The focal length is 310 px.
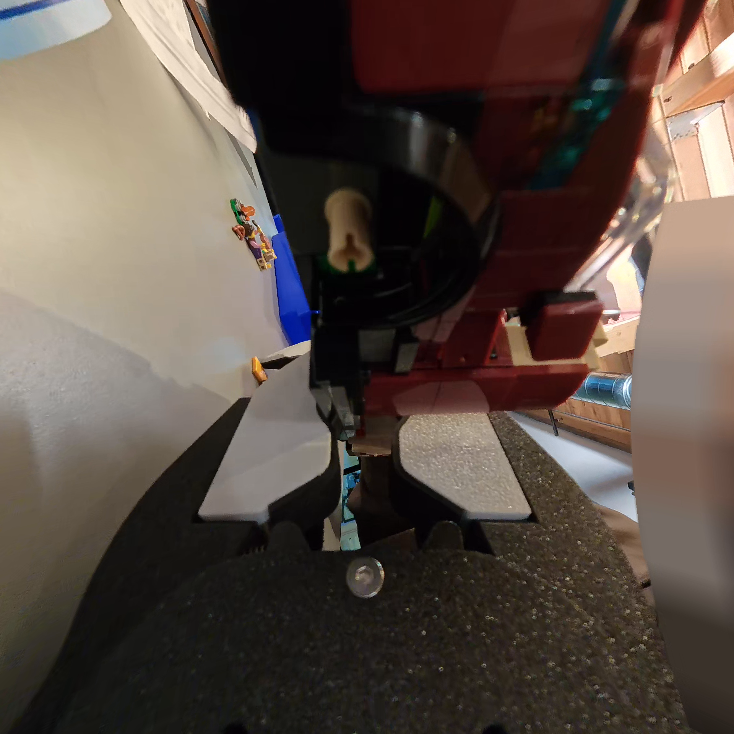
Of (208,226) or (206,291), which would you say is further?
(208,226)

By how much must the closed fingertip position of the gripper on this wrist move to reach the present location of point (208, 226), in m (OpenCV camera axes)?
(-0.121, -0.098, 0.092)

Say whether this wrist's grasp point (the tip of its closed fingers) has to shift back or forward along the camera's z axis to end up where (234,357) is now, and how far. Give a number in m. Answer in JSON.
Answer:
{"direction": "forward", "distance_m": 0.062}

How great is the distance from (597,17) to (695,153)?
122.48 inches

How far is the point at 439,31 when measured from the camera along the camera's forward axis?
3.5 centimetres

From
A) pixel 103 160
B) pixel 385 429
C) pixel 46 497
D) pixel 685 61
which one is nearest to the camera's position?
pixel 46 497

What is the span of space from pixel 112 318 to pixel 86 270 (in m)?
0.016

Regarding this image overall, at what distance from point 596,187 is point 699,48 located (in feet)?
10.600

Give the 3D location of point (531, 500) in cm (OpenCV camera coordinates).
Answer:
(3.5, 2.8, 6.5)

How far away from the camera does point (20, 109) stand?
0.308ft

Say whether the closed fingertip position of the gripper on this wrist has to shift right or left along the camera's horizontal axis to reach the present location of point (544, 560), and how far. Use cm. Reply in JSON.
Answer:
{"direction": "right", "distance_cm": 3.3}

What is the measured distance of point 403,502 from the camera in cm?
7.4

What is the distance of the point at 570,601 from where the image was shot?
5.0 cm

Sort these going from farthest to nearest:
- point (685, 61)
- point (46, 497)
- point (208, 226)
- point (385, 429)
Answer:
point (685, 61) > point (208, 226) > point (385, 429) > point (46, 497)

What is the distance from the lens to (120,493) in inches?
3.44

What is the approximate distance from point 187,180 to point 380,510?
0.363 m

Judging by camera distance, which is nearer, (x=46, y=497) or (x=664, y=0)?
(x=664, y=0)

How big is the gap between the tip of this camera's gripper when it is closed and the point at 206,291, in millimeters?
118

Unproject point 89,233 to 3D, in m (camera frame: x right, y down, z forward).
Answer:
(-0.096, -0.046, 0.107)

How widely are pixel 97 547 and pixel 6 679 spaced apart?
0.082 feet

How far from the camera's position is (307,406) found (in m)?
0.090

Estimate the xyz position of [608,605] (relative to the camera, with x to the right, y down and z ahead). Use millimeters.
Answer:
(39, 39, 50)

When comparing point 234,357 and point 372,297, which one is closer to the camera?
point 372,297

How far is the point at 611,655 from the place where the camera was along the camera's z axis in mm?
42

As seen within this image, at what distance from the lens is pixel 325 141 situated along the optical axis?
4.1 cm

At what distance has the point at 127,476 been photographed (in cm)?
9.2
